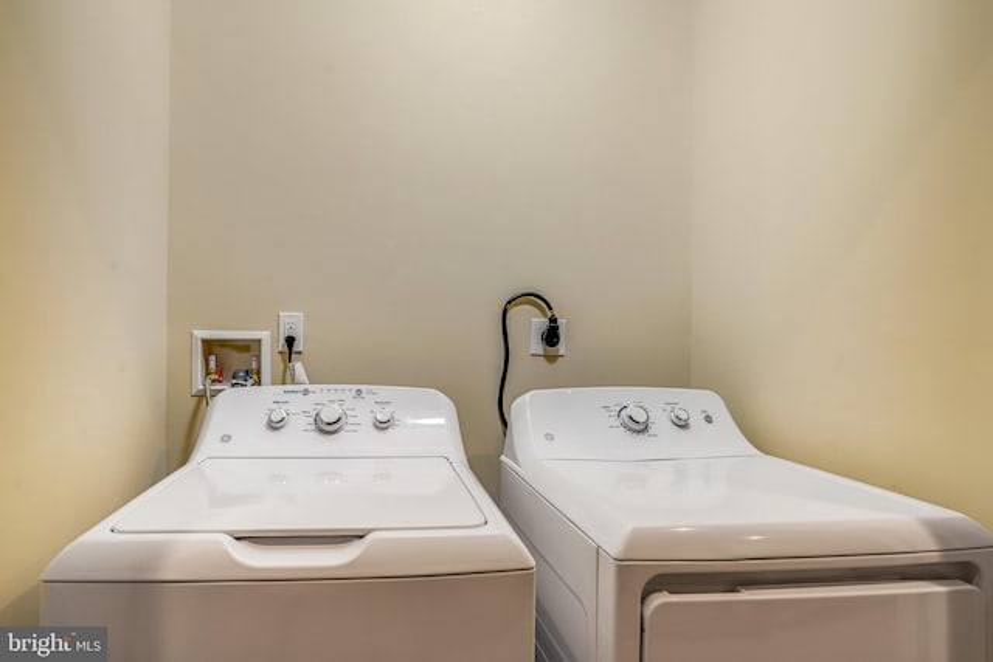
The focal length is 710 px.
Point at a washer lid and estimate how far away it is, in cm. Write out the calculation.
Pixel: (303, 498)
Edge pixels: (123, 510), (470, 495)
Size in pixels = √((470 - 123)² + (510 - 495)²) = 347 px
Real size ≈ 57.1 cm
Distance = focal length · real size / size in pixels = 710 · 57.1 / 347 = 116.8 cm
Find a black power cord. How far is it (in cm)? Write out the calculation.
Pixel: (546, 338)
Edge pixels: (500, 424), (540, 295)
Size in pixels = √((540 - 500)² + (424 - 295)²) = 135 px
Real size ≈ 36.5 cm
Distance = focal length · real size / size in pixels = 710 · 36.5 / 135 = 192.0 cm
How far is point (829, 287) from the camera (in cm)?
151.0
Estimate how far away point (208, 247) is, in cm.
179.5
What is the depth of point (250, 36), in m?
1.824
